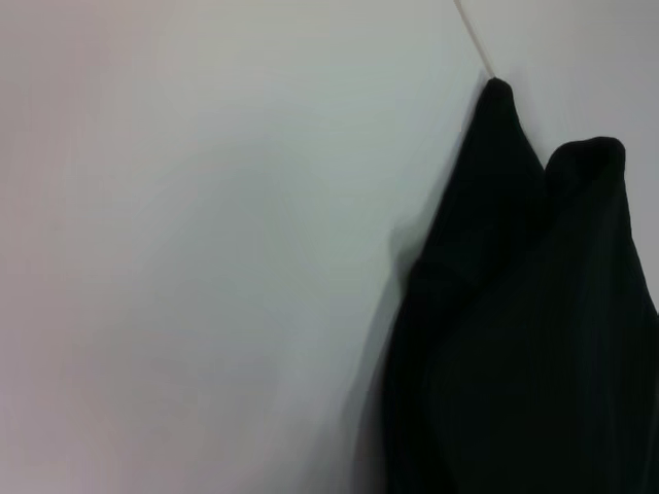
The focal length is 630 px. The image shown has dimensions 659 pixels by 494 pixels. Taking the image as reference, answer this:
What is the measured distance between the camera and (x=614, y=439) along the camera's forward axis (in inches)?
10.53

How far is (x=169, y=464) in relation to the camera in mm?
143

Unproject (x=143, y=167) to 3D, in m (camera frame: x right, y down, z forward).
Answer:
(-0.042, -0.020, 0.147)

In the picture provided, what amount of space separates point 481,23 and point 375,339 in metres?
0.169

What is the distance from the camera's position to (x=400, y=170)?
0.752ft

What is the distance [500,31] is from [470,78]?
0.046 meters

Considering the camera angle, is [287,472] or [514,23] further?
[514,23]

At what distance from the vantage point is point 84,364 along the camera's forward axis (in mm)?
131

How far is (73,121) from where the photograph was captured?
0.135 metres

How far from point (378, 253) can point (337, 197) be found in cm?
2.7

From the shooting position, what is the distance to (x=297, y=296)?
0.181 metres

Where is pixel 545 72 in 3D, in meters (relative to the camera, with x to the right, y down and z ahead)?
(0.121, -0.098, 0.345)

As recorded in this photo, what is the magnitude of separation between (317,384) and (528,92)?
0.216 metres

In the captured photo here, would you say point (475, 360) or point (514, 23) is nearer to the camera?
point (475, 360)

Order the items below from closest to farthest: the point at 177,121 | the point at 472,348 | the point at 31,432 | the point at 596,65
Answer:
the point at 31,432
the point at 177,121
the point at 472,348
the point at 596,65

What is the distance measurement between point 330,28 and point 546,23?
19.9cm

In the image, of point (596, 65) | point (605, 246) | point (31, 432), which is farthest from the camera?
point (596, 65)

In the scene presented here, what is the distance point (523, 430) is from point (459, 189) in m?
0.095

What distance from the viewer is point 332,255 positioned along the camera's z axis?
19.5 cm

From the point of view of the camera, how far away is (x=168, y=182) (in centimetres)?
15.1

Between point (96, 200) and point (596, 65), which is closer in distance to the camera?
point (96, 200)

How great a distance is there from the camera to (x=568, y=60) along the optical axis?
37.6cm

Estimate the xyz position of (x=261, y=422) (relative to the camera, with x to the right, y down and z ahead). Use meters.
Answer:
(-0.016, 0.045, 0.165)
